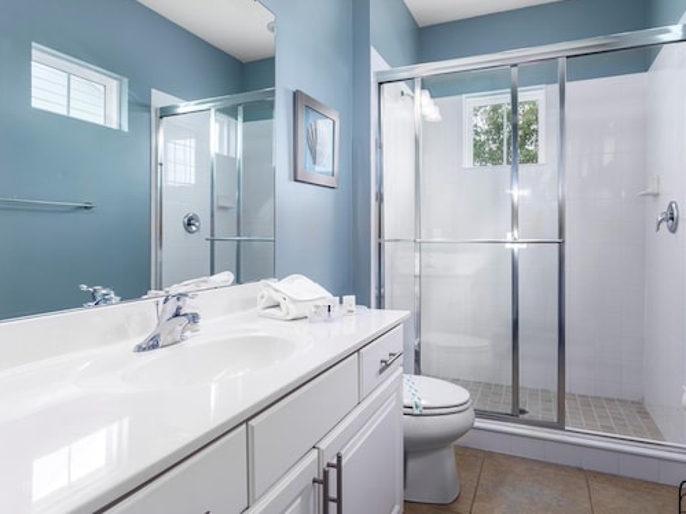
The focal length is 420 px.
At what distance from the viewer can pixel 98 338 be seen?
105cm

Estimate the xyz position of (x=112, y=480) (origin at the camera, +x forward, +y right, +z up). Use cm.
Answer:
(50, -26, -25)

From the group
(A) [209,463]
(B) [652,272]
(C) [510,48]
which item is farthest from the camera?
(C) [510,48]

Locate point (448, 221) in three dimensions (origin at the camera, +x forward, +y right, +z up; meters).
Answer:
(2.62, 0.67, 0.22)

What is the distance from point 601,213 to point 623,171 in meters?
0.28

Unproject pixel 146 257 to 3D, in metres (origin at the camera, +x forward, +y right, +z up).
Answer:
(1.17, -0.53, 0.00)

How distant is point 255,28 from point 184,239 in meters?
0.86

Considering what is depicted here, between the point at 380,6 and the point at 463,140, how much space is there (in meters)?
0.95

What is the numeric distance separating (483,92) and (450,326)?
148 cm

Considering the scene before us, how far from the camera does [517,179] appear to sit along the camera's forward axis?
91.5 inches

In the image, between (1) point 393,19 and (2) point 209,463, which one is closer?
(2) point 209,463

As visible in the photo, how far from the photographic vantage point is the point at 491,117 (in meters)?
2.47

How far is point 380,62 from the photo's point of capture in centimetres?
247

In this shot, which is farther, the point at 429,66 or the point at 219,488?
the point at 429,66

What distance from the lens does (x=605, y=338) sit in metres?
2.54

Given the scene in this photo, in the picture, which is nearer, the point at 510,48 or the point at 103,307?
the point at 103,307

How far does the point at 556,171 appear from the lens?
2.36 m

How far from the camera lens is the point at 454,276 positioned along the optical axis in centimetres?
270

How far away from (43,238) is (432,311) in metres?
2.21

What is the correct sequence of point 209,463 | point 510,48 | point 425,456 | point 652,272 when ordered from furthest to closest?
point 510,48
point 652,272
point 425,456
point 209,463

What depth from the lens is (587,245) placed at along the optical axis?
8.52ft

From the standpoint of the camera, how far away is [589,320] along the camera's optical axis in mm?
2572

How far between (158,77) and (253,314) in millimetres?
801
